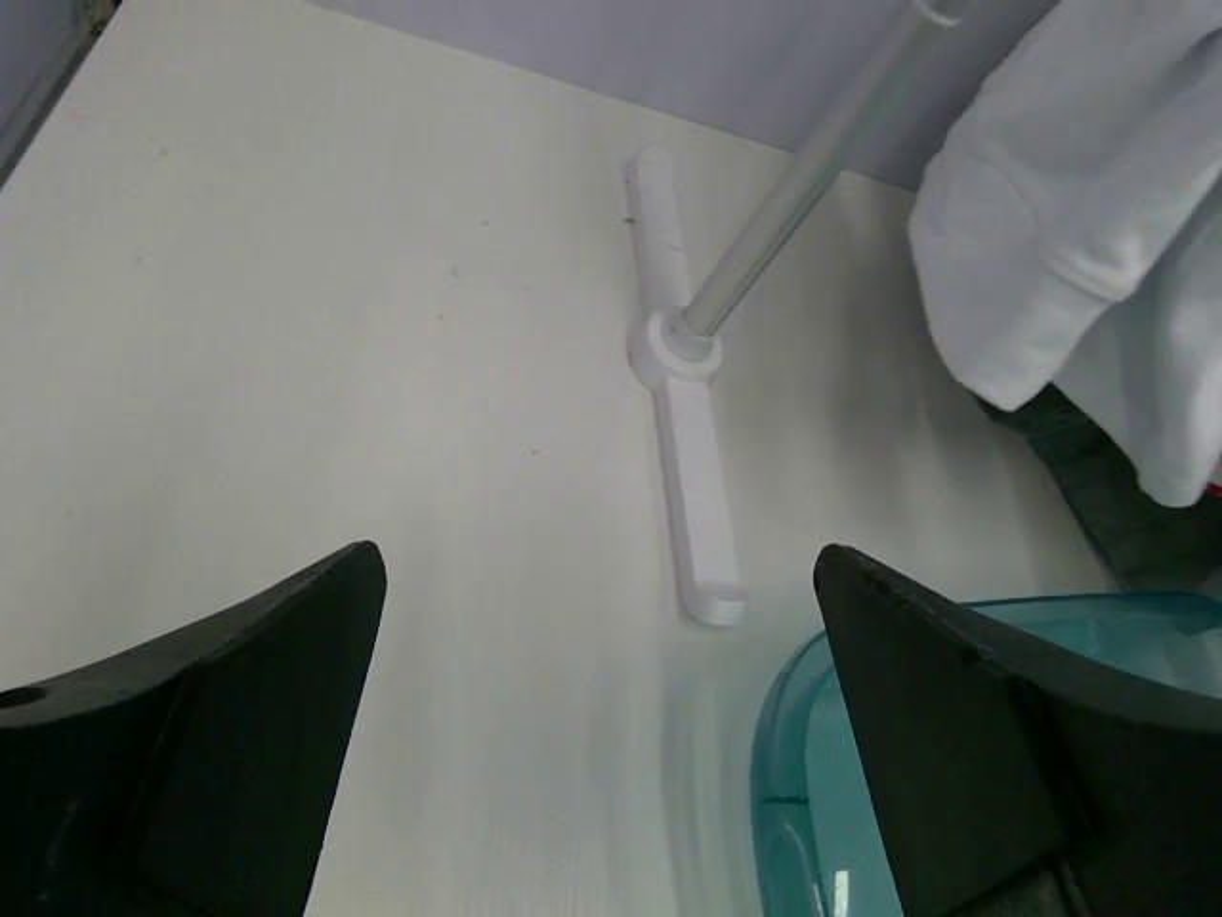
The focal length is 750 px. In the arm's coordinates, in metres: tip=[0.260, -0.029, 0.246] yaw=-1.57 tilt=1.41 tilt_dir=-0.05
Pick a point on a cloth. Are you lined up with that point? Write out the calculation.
Cloth: pixel (1066, 224)
Going straight down, the gripper lands at: (449, 757)
Offset right in the picture: about 0.190 m
Offset up in the picture: about 0.175 m
Picture right, in the arm's axes = (cos(yaw), sin(yaw)) = (cos(-1.57), sin(-1.57)) = (0.001, -1.000)
Picture up, in the arm's axes = (-sin(yaw), cos(yaw)) = (1.000, 0.001)
Move = offset right * picture right + offset up * picture up = 0.190 * (0.001, -1.000) + 0.175 * (1.000, 0.001) = (0.175, -0.190) m
New position = tip + move = (0.260, -0.029) + (0.175, -0.190) = (0.435, -0.219) m
Distance to move = sqrt(0.175^2 + (-0.190)^2) = 0.258 m
Lined up (within 0.02 m)? 0.258 >= 0.02, so no
